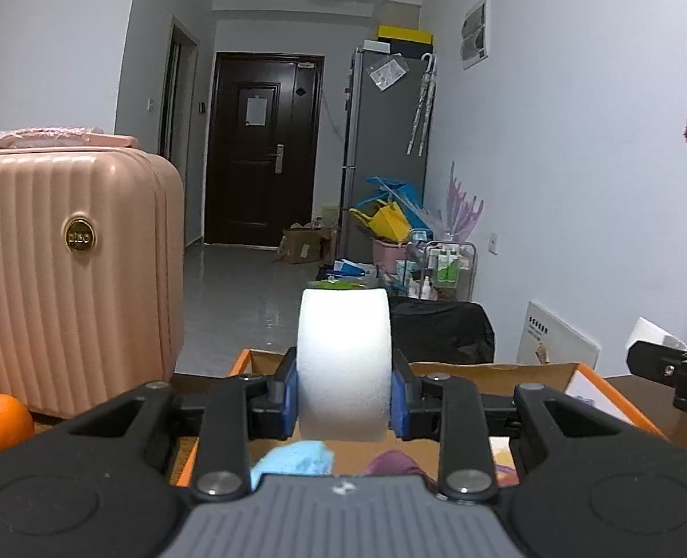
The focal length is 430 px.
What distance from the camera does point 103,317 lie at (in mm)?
279

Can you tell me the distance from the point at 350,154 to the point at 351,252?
681 millimetres

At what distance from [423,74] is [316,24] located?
6.793 ft

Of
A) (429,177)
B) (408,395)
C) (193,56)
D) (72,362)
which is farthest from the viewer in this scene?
(193,56)

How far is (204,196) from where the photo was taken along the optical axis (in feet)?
14.555

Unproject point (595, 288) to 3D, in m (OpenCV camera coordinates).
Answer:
(0.688, 0.035, 1.027)

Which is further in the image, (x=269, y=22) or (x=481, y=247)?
(x=269, y=22)

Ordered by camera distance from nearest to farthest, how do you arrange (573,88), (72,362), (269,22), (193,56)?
(72,362) < (573,88) < (193,56) < (269,22)

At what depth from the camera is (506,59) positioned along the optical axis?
154.7cm

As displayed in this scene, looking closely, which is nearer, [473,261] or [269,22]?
[473,261]

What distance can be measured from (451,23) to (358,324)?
8.930 ft

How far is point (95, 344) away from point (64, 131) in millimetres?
197

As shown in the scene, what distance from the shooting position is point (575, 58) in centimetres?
105.8

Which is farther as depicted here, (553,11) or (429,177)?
(429,177)

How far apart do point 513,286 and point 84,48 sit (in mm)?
2663

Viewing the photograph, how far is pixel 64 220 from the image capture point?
25.7 centimetres

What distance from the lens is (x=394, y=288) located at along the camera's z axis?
2383 millimetres

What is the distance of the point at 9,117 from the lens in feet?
6.567

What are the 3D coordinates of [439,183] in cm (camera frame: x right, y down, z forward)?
(58.5, -57.5, 250.7)

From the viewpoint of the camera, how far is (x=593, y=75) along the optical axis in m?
0.986

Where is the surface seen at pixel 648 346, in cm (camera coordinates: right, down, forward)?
(15.9, 3.8, 18.0)

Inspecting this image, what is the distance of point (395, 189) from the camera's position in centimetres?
244.7

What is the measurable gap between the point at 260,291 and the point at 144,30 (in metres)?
2.053
